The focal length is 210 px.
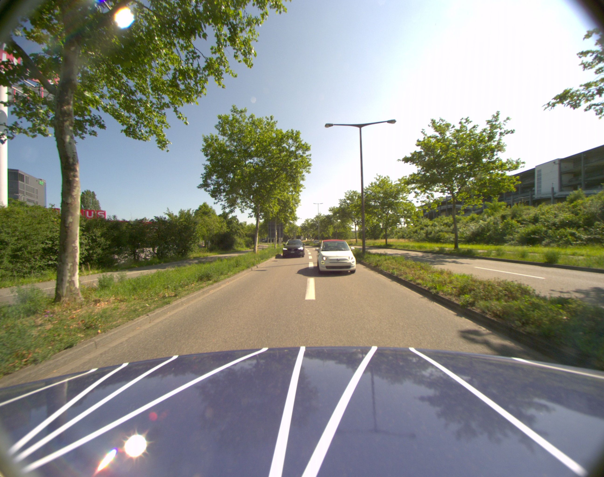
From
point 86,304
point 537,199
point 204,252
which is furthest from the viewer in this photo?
point 537,199

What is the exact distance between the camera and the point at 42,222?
9391 mm

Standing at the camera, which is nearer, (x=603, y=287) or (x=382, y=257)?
(x=603, y=287)

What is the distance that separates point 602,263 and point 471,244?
22342 millimetres

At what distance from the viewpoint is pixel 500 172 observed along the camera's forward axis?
706 inches

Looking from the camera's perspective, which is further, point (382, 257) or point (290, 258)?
point (290, 258)

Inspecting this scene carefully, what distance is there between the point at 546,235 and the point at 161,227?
126 feet

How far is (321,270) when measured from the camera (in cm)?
1054

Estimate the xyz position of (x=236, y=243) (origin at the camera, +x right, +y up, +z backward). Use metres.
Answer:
(-10.48, -0.50, -33.45)

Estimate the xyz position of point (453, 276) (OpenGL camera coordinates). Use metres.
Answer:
(6.07, -1.42, -8.57)

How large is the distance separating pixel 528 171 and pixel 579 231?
218ft

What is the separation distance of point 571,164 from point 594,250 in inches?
2676

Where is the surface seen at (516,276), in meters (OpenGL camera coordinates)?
(8.23, -1.37, -8.18)

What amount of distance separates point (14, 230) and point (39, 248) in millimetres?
981

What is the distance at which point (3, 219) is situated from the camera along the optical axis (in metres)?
8.50

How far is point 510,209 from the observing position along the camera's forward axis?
103 feet

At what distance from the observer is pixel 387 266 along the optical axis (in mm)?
9991

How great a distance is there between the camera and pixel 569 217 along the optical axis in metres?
21.6

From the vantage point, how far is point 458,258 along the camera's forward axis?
14730 mm

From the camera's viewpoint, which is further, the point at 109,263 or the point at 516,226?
the point at 516,226

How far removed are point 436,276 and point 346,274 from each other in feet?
11.5

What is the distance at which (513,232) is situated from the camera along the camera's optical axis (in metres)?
27.0

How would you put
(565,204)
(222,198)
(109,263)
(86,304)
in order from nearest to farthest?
(86,304), (109,263), (222,198), (565,204)
